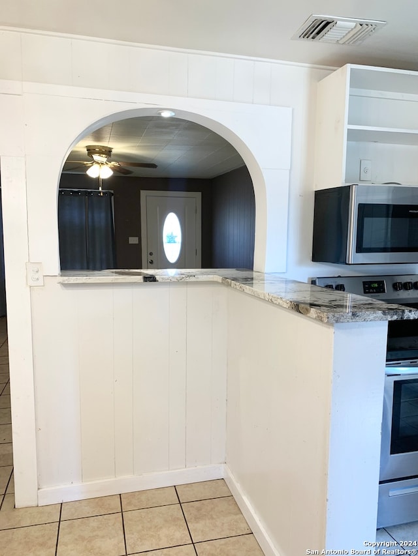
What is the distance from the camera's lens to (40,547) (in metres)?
1.69

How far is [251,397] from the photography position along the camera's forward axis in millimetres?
1809

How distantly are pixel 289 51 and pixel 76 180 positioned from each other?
4.72m

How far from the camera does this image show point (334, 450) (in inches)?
46.0

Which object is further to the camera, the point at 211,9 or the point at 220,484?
the point at 220,484

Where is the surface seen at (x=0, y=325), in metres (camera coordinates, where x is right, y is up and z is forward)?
(-2.76, -0.63, 5.46)

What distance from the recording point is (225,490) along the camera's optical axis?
6.86 feet

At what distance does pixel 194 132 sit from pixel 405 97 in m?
1.76

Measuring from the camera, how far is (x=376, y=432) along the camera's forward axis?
3.92ft

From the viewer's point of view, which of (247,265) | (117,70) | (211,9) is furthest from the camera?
(247,265)

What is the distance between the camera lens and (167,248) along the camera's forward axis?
260 inches

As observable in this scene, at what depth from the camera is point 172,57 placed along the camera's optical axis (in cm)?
187

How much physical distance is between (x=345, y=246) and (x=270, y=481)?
1.07 metres

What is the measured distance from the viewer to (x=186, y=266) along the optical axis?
684cm

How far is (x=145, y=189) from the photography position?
6348mm

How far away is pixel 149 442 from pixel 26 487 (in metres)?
0.60

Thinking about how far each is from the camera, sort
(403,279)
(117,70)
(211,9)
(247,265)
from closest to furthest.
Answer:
(211,9) → (117,70) → (403,279) → (247,265)

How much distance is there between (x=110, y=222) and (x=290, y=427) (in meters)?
4.64

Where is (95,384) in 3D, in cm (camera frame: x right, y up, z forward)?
(-55, -52, 199)

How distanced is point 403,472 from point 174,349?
1.17m

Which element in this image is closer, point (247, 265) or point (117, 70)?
point (117, 70)

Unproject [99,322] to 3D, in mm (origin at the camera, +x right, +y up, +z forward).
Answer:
(-520, -214, 1956)

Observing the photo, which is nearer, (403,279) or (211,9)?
(211,9)
